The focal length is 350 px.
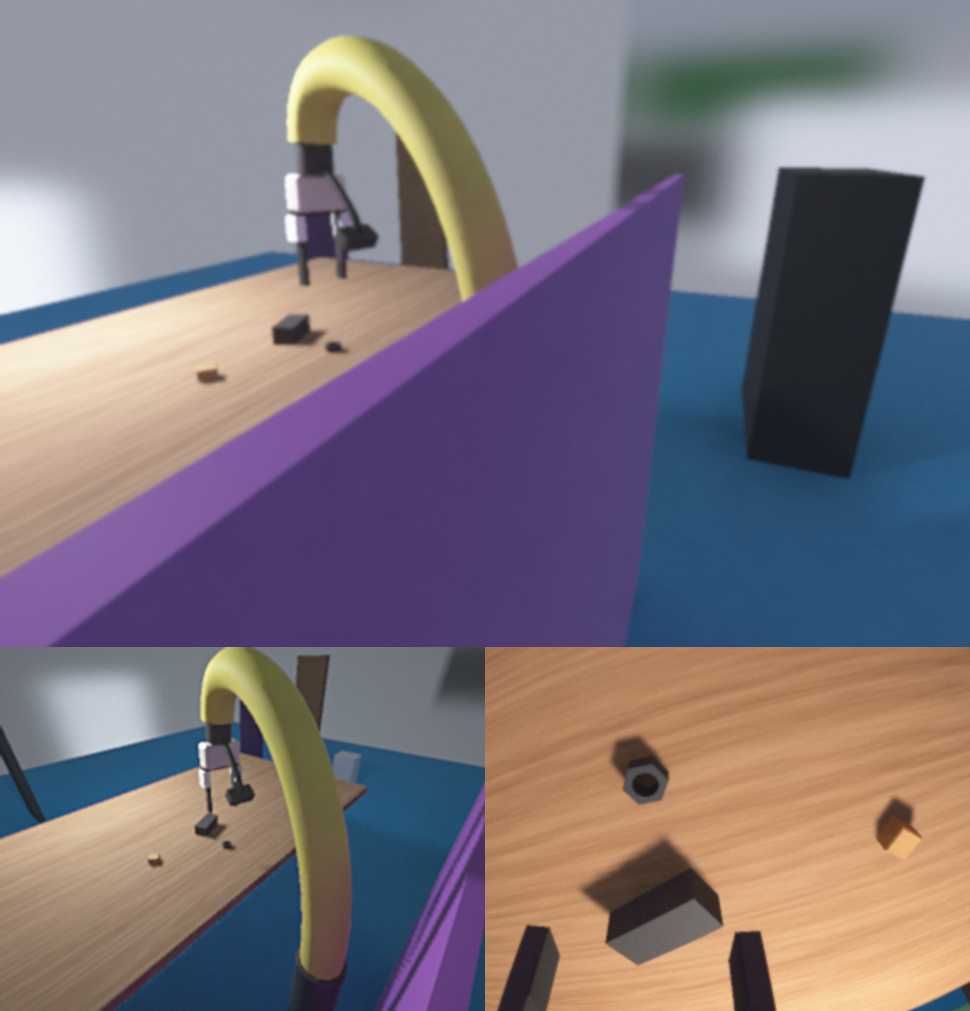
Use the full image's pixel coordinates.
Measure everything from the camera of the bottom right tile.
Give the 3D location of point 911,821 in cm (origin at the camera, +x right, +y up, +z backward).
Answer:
(16.0, 0.5, -28.0)

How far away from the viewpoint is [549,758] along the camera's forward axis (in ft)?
0.662

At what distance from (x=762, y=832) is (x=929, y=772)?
148 mm

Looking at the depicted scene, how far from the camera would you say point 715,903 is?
0.274 meters

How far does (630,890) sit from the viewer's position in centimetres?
27.5

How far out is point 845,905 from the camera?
327mm

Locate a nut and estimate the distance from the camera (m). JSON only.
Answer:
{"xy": [646, 791], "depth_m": 0.220}

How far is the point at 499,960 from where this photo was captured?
1.035ft

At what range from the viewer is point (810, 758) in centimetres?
23.2

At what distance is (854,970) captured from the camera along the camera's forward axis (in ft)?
1.342

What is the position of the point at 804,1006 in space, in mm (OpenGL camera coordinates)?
(116, -246, -448)

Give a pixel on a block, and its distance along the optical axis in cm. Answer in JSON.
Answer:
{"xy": [665, 918], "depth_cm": 25.0}

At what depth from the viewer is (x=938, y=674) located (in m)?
0.208
